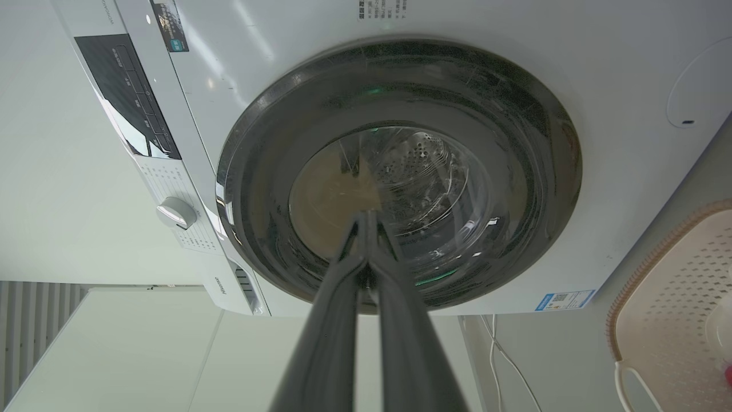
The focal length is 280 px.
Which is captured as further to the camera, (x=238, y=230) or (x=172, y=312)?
(x=172, y=312)

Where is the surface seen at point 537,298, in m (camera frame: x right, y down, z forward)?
(0.376, 0.209, 0.595)

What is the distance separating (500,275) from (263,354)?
120.5 cm

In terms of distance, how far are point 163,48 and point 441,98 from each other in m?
0.322

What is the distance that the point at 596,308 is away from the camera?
621 millimetres

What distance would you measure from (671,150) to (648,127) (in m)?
0.069

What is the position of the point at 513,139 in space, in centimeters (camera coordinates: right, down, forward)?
(17.9, -7.4, 33.3)

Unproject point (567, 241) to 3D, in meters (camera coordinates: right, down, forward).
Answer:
(0.364, 0.070, 0.492)

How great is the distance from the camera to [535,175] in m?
0.362

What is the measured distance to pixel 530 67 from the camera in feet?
1.047

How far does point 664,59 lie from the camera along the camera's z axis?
1.045ft

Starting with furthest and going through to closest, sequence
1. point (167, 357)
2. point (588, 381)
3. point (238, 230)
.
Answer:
point (167, 357), point (588, 381), point (238, 230)

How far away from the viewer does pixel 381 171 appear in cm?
44.3

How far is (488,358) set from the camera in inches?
48.33

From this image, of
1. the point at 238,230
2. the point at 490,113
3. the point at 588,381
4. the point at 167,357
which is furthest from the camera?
the point at 167,357

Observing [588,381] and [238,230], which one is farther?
[588,381]

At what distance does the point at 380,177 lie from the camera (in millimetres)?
451

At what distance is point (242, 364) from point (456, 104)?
1.425 meters

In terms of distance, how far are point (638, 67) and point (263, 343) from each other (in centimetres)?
154.6

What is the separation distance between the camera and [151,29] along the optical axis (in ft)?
1.018

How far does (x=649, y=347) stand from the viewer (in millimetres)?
409

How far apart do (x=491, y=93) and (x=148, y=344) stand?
174.5 cm

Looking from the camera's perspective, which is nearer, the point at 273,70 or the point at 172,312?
the point at 273,70
